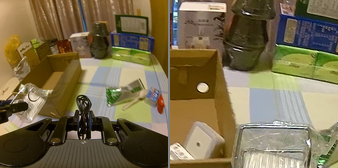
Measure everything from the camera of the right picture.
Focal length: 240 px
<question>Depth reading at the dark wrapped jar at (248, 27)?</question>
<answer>68 cm</answer>
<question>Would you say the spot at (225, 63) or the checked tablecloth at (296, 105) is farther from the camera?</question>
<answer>the spot at (225, 63)</answer>
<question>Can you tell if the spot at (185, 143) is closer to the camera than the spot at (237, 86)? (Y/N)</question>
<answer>Y</answer>
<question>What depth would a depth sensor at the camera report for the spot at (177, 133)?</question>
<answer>46 cm</answer>
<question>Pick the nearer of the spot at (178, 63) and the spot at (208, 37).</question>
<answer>the spot at (178, 63)</answer>
